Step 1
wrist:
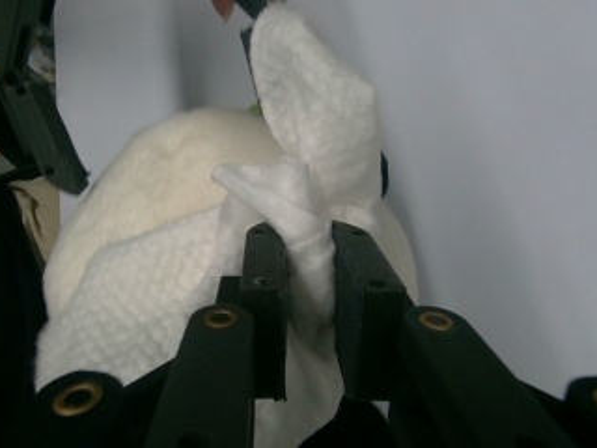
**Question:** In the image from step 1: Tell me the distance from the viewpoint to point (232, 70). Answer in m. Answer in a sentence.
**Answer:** From where the picture was taken, point (232, 70) is about 0.265 m away.

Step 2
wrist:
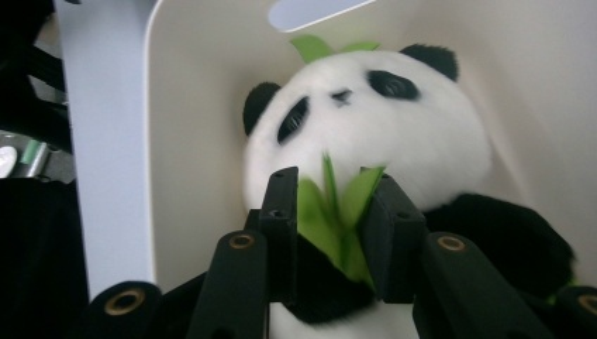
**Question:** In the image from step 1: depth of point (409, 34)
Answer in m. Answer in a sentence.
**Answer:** Relative to the camera, point (409, 34) sits at a depth of 0.263 m.

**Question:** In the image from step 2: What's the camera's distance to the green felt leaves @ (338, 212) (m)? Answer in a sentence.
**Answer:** The green felt leaves @ (338, 212) lies at roughly 0.098 m from the camera.

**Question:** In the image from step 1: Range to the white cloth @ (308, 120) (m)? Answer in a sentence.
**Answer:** The z-distance from the camera to the white cloth @ (308, 120) is 0.105 m.

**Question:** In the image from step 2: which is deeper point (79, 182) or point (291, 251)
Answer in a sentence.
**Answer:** Between point (291, 251) and point (79, 182), the one that lies farther from the camera is point (79, 182).

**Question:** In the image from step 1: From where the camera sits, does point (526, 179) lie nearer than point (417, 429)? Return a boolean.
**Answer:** false

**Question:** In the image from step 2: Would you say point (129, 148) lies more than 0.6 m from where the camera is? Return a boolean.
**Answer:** false

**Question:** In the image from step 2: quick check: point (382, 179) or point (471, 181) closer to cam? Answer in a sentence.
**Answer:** Depth-wise, of point (382, 179) and point (471, 181), the nearer is point (382, 179).

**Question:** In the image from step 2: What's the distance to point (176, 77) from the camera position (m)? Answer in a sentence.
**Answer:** Point (176, 77) sits 0.153 m from the camera.

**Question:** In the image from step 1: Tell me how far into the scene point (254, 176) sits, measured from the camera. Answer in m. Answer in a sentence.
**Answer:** Point (254, 176) sits 0.101 m from the camera.

